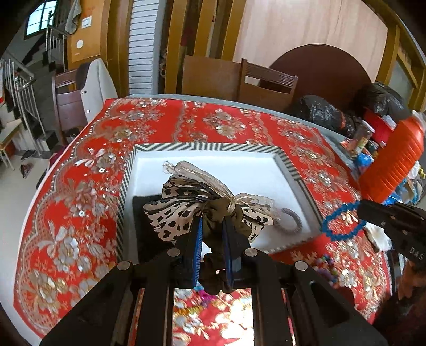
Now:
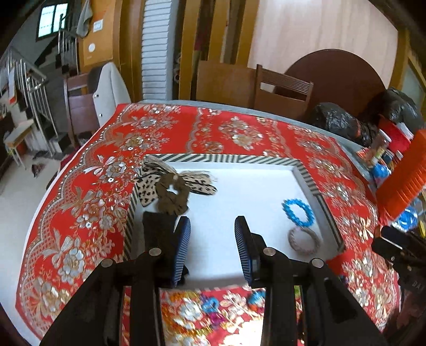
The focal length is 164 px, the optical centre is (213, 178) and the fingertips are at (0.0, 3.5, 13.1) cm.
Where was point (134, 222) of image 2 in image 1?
[125, 207]
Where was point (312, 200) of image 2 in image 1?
[294, 184]
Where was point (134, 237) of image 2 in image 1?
[125, 220]
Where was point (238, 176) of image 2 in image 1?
[222, 162]
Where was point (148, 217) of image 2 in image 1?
[138, 201]
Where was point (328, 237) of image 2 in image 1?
[311, 218]
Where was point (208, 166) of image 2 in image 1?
[193, 154]
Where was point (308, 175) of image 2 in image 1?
[289, 161]
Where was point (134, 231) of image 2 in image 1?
[126, 215]
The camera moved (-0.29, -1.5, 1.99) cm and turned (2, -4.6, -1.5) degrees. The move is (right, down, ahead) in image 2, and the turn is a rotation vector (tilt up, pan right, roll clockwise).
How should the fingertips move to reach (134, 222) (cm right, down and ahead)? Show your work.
Same point in image 1: (125, 207)
Lens distortion: too large to triangulate
Estimated depth ≈ 20.9 cm
Right of the camera ≈ -11.3 cm
Down from the camera ≈ 6.2 cm
From the fingertips = (right, down, depth) − fingertips = (-11.3, 6.2, 20.9) − (0.0, 3.5, 13.1) = (-11.3, 2.7, 7.8) cm
Is that point where the fingertips would close? no
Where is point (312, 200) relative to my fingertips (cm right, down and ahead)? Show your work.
Same point in image 1: (294, 184)
Lens distortion: too large to triangulate
Estimated depth ≈ 28.6 cm
Right of the camera ≈ 20.1 cm
Down from the camera ≈ 4.3 cm
From the fingertips = (right, down, depth) − fingertips = (20.1, 4.3, 28.6) − (0.0, 3.5, 13.1) = (20.1, 0.8, 15.5) cm
Is that point where the fingertips would close? no
